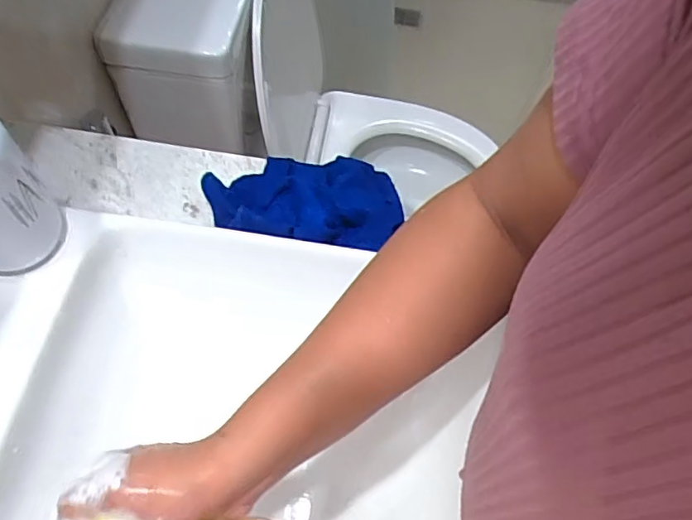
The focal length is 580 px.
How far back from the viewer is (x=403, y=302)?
342 millimetres

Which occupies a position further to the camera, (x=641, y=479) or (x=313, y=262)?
(x=313, y=262)

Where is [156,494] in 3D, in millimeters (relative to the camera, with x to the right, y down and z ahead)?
(-105, 130, 320)

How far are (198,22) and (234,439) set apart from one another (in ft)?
2.321

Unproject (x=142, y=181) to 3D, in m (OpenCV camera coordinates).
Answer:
(-0.193, -0.074, 0.548)

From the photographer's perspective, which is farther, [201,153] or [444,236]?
[201,153]

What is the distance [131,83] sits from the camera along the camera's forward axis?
771 millimetres

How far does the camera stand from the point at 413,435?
0.493 metres

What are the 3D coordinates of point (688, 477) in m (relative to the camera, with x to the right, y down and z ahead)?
(0.093, 0.059, 0.156)

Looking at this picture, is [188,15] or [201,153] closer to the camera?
[201,153]

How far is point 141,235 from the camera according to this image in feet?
1.591

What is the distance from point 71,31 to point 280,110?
1.742ft

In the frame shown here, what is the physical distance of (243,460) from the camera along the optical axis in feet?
1.096

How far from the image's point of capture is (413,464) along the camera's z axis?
1.535ft

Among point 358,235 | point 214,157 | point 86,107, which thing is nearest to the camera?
point 358,235

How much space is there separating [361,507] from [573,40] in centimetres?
38.2

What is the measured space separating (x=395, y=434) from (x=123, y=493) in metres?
0.244

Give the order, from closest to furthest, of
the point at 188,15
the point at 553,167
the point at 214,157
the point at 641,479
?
the point at 641,479 → the point at 553,167 → the point at 214,157 → the point at 188,15

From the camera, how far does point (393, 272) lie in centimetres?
34.8

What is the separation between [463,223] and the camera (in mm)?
336

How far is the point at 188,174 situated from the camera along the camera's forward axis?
55.4cm

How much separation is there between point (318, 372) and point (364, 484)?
19.2 centimetres

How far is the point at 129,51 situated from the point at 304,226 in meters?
0.399
